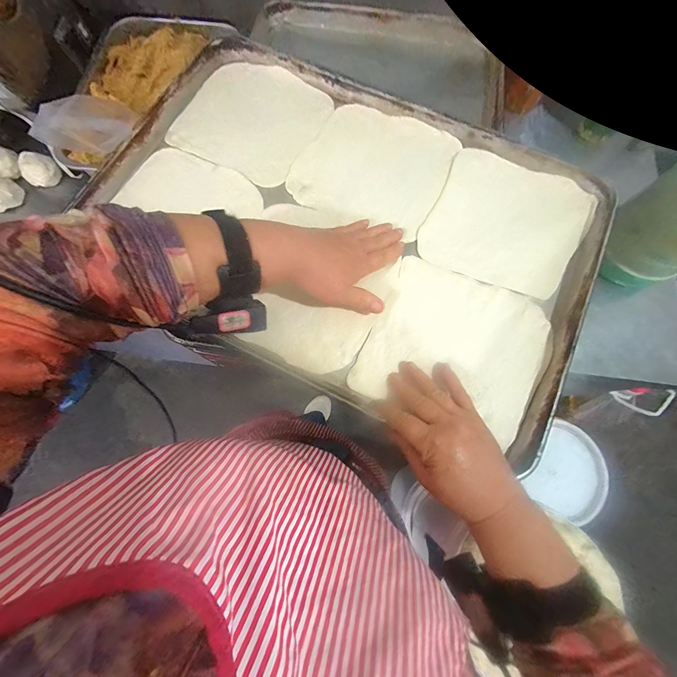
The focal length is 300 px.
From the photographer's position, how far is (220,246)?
0.238 metres

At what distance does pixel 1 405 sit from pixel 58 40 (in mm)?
766

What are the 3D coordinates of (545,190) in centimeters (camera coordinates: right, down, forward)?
(27.1, -19.3, 39.0)

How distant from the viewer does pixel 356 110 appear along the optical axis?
0.430 meters

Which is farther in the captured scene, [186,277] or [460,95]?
[460,95]

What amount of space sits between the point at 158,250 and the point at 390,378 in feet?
0.810

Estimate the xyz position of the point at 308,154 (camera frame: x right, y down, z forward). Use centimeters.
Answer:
(-4.2, -25.5, 41.2)

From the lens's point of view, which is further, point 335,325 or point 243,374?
point 243,374

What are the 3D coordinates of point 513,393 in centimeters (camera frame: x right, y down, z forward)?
(19.4, 6.1, 33.0)

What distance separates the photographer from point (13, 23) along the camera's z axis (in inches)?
17.54

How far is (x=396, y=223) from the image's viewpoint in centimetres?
38.4

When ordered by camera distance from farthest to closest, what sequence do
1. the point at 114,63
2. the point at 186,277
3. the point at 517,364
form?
the point at 114,63, the point at 517,364, the point at 186,277

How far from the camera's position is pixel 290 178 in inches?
15.86

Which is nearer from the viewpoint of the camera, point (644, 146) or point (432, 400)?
point (432, 400)

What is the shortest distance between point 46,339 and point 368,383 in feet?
0.874

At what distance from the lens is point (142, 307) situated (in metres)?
0.215

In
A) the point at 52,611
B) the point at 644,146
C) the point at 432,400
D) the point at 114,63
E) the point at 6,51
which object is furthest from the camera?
the point at 644,146

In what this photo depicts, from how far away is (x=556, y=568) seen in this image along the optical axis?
220 millimetres

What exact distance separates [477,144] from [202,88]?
1.330ft

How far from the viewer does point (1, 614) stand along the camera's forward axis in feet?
0.369

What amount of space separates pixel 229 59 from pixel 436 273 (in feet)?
1.486

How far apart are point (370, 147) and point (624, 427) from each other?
1.635m

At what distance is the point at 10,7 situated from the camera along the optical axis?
43.9cm
